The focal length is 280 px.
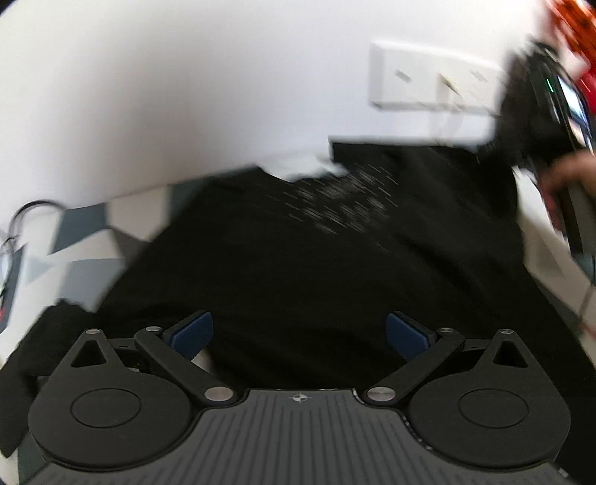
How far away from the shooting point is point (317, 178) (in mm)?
322

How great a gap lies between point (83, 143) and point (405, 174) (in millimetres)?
426

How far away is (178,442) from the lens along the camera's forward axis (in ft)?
0.138

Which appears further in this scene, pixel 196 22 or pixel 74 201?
pixel 74 201

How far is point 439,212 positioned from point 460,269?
80mm

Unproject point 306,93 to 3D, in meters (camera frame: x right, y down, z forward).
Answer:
(0.006, -0.206, 0.333)

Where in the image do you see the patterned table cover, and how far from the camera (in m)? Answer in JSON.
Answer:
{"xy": [82, 227], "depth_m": 0.291}

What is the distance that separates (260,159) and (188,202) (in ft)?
0.403

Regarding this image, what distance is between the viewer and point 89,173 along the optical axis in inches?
11.82

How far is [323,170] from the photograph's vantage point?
0.343 meters

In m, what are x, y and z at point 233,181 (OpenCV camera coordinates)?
(-0.083, -0.083, 0.333)

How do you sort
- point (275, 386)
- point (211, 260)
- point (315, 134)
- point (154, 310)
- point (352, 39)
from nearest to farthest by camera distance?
point (275, 386) < point (154, 310) < point (211, 260) < point (352, 39) < point (315, 134)

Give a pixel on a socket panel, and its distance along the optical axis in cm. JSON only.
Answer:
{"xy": [428, 78], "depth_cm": 35.5}

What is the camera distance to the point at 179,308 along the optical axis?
20.7cm

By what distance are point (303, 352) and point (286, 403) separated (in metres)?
0.121

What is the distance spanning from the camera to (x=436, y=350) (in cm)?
7.9

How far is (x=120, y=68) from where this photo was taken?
230mm

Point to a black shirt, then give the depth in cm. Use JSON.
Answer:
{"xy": [317, 242], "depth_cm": 24.1}

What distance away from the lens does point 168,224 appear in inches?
11.20

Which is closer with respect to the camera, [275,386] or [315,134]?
[275,386]
